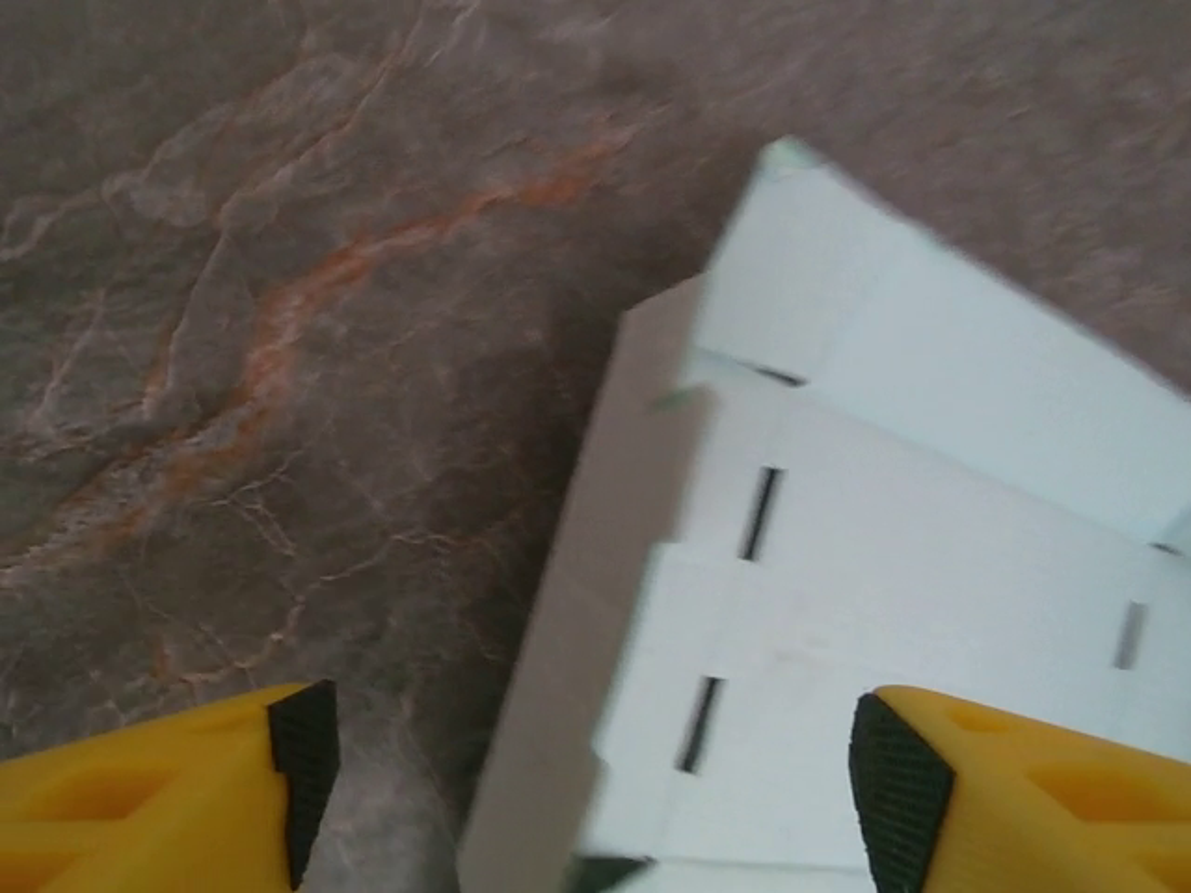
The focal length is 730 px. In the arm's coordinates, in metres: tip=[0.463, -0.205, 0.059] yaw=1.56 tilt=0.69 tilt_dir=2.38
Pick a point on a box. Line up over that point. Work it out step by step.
Box: at (894, 540)
Spot straight below the gripper: (575, 707)
Error right in the picture ≈ 0.098 m
Error up in the picture ≈ 0.015 m
Picture right, in the arm's axes = (cos(yaw), sin(yaw)) = (cos(1.56), sin(1.56)) = (0.011, 1.000)
Picture up, in the arm's axes = (-sin(yaw), cos(yaw)) = (-1.000, 0.011)
Move = error right * picture right + error up * picture up = 0.098 * (0.011, 1.000) + 0.015 * (-1.000, 0.011) = (-0.014, 0.098) m
Target = tip + move = (0.463, -0.205) + (-0.014, 0.098) = (0.449, -0.107) m
Distance to move = sqrt((-0.014)^2 + 0.098^2) = 0.099 m
Lined up to begin with (within 0.02 m)? 0.099 >= 0.02, so no
